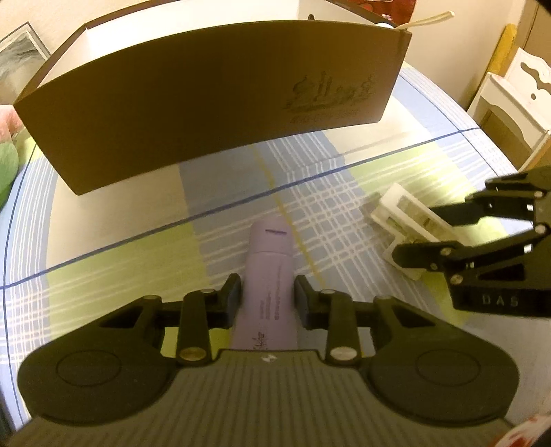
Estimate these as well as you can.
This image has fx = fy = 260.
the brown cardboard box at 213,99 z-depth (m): 0.180
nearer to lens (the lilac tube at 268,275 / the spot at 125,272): lilac tube at 268,275
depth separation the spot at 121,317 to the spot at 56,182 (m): 0.133
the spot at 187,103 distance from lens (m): 0.173
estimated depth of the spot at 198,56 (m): 0.143
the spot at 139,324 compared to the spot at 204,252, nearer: spot at 139,324
